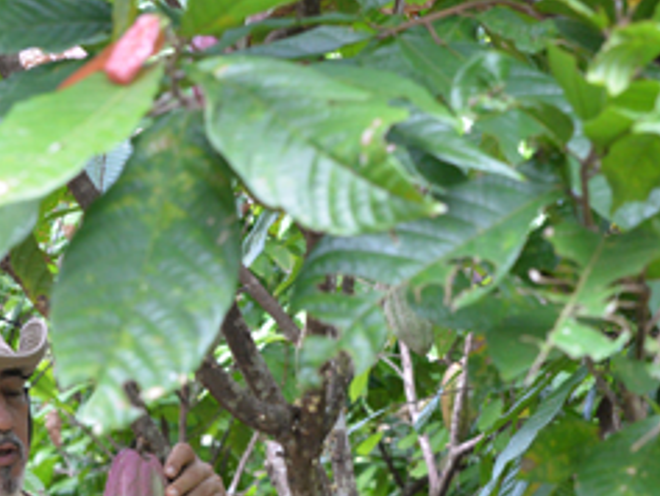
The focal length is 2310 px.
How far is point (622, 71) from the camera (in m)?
1.820
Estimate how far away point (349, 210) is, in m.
1.773
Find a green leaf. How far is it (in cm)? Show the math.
Location: (148, 271)
Opposite edges: (96, 419), (199, 118)
Apparent size = √((199 - 96)² + (419 - 118)²) = 318 px
True size ≈ 24.9 cm
Depth = focal length × true size / apparent size = 2310 × 24.9 / 318 = 180.9 cm
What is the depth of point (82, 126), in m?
1.756
